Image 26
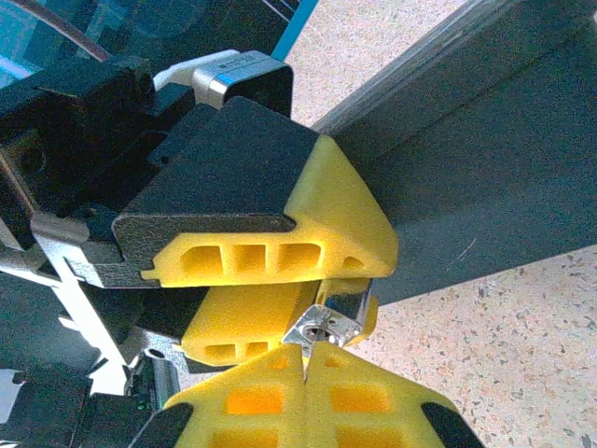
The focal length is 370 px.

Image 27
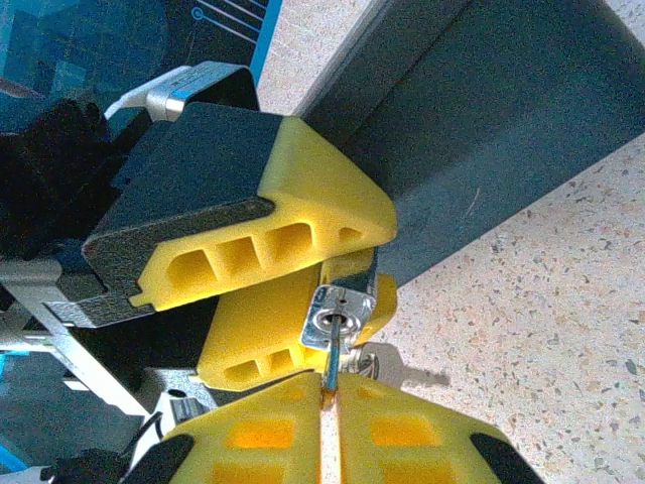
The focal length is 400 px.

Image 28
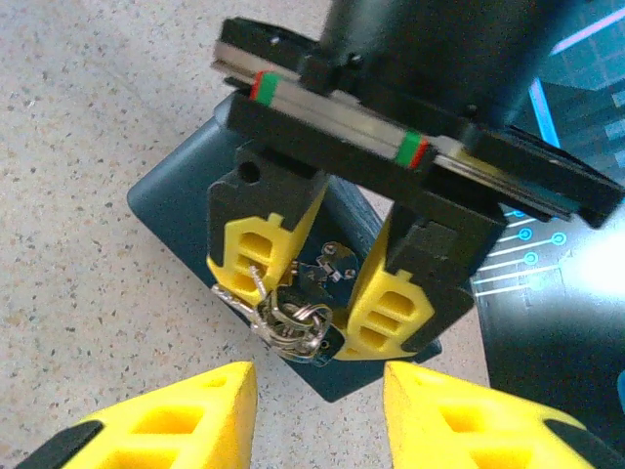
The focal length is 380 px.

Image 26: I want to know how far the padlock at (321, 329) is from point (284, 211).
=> It comes to 39 millimeters.
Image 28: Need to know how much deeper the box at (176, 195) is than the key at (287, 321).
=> Something like 47 millimeters.
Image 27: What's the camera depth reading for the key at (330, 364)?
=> 92 millimeters from the camera.
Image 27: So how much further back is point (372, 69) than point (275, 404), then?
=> Looks like 27 millimeters.
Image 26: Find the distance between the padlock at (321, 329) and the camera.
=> I'd say 102 millimeters.
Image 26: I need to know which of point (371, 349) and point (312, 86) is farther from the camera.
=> Point (312, 86), it's more distant.
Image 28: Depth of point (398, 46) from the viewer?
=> It's 80 millimeters away.
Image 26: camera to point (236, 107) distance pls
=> Around 109 millimeters.
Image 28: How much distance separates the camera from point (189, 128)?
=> Roughly 283 millimeters.
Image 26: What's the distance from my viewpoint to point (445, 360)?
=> I'd estimate 193 millimeters.
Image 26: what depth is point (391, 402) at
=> 64 millimeters, roughly.
